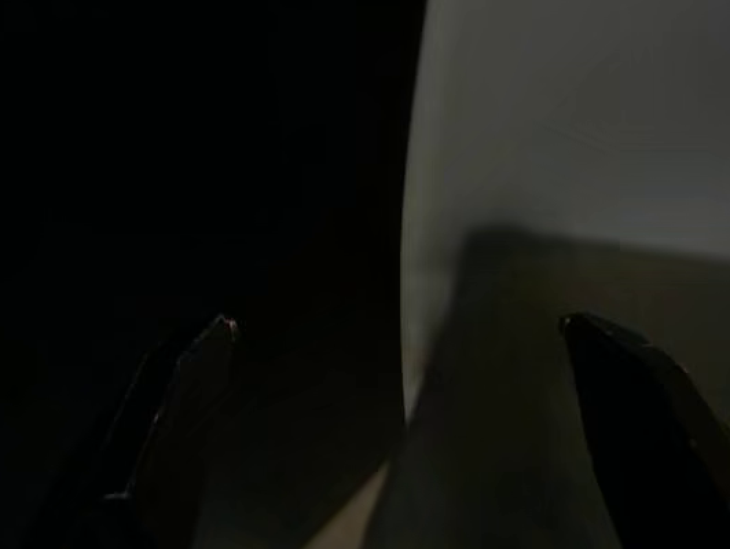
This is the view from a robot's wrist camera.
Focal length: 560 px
<question>How far is the spot at pixel (169, 529) from me, looking through this camera? Use a full sentence.</question>
<answer>The estimated depth of the spot at pixel (169, 529) from the camera is 7.9 cm.</answer>
<question>How far is the spot at pixel (173, 450) from me, looking through this camera? Use a full sentence.</question>
<answer>The estimated depth of the spot at pixel (173, 450) from the camera is 8.1 cm.</answer>
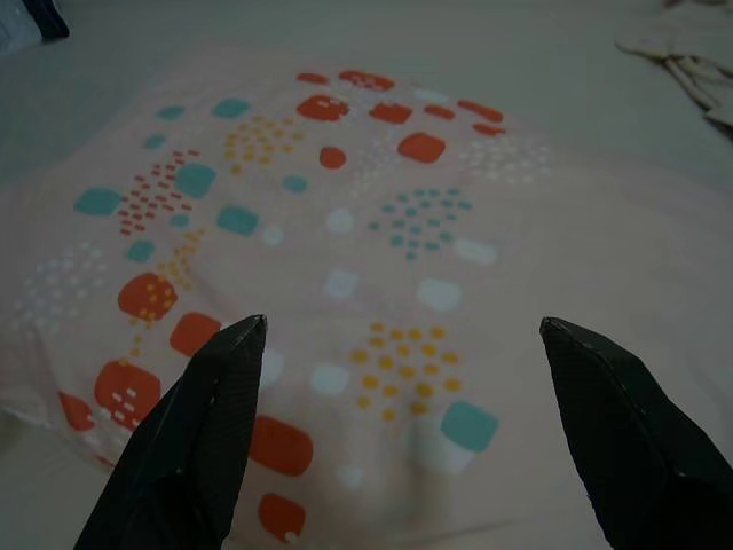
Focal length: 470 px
<question>How far is the spot at pixel (371, 280) from me, looking through this camera? Use a full sentence.</question>
<answer>The estimated depth of the spot at pixel (371, 280) from the camera is 27.3 cm.</answer>
<question>How far is the spot at pixel (391, 490) from me, looking through this camera? Use a full sentence.</question>
<answer>The estimated depth of the spot at pixel (391, 490) from the camera is 22.6 cm.</answer>
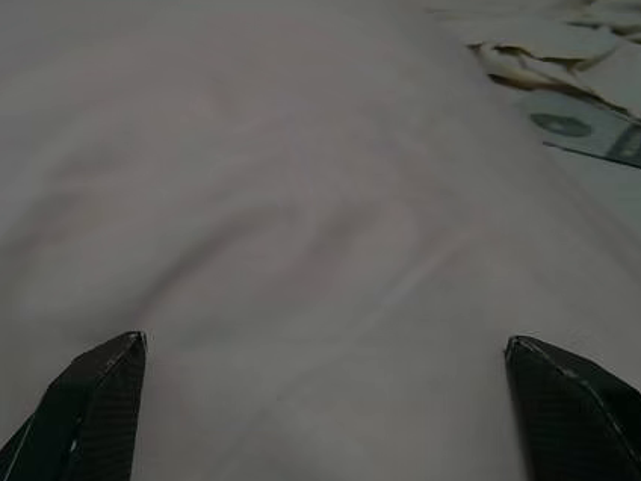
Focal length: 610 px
<question>How far is the spot at pixel (418, 477) from me, looking through this camera? Use a full sentence.</question>
<answer>The estimated depth of the spot at pixel (418, 477) from the camera is 9.7 cm.</answer>
<question>How far is the spot at pixel (8, 449) from me, looking through this camera? Use a full sentence.</question>
<answer>The estimated depth of the spot at pixel (8, 449) from the camera is 7.2 cm.</answer>
